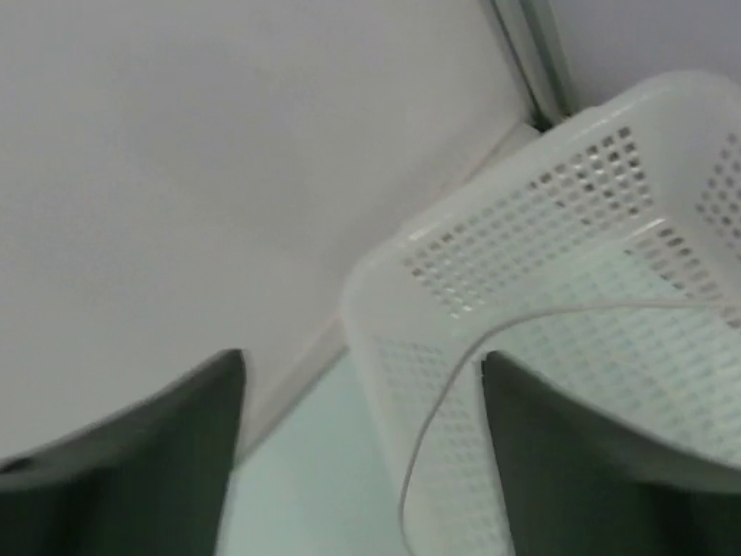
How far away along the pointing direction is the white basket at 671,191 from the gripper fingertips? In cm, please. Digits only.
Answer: 20.8
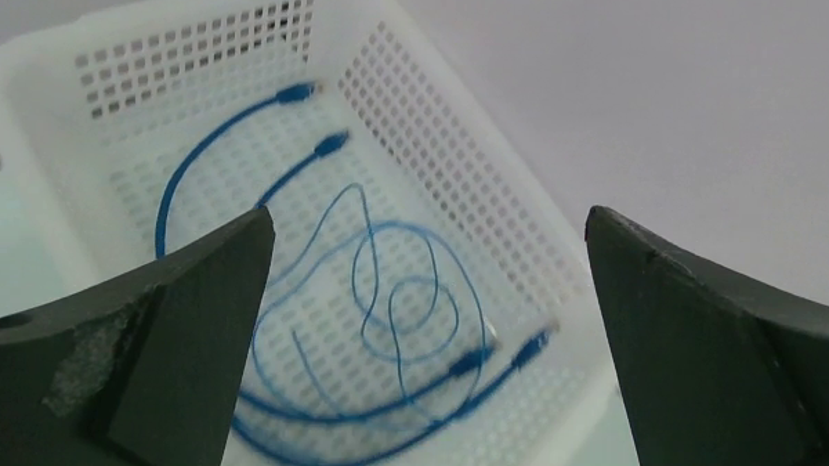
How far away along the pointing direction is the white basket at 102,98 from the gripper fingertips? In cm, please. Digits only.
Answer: 15.8
